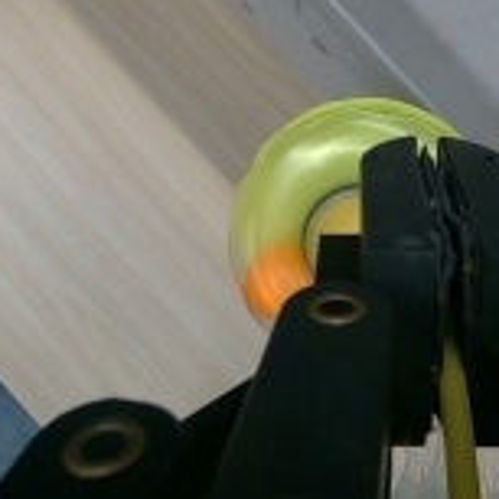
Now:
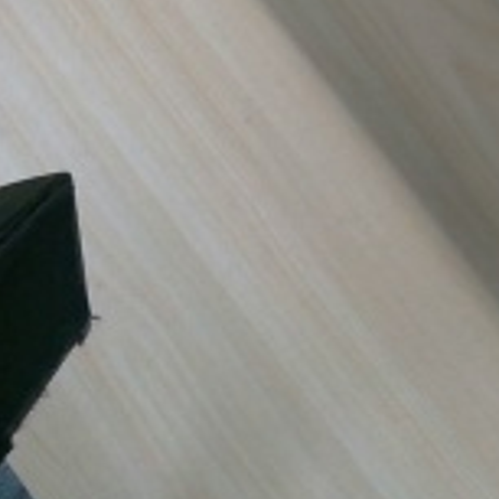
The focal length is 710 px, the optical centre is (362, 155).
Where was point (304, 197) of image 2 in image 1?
[225, 262]
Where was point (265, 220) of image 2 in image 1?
[201, 278]
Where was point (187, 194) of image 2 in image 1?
[151, 266]
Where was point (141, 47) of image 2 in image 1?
[115, 176]
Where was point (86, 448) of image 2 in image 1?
hidden
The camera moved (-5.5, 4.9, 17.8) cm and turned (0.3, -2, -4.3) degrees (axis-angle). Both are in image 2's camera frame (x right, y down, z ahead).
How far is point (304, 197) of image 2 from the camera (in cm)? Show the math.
In image 1: (225, 262)
Lens distortion: small
Without the rotation = (225, 262) rotated by (-0.3, 2, 4.3) degrees = (243, 256)
Shift in x = 243 - 304 = -61 px
Pixels from centre = 243 - 362 = -119 px
Depth = (focal length * move right - pixels from centre * move ahead) / shift = (710 * (-5.5) - (-119) * 17.8) / (-61) = (-3905 - (-2118.2)) / (-61) = -1786.8 / (-61) = 29.3 cm
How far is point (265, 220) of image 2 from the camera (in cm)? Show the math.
In image 1: (201, 278)
Lens distortion: small
Without the rotation = (201, 278) rotated by (-0.3, 2, 4.3) degrees = (218, 269)
Shift in y = 269 - 220 = 49 px
Pixels from centre = 269 - 155 = 114 px
Depth = (focal length * move down - pixels from centre * move ahead) / shift = (710 * 4.9 - 114 * 17.8) / 49 = (3479 - 2029.2) / 49 = 1449.8 / 49 = 29.6 cm
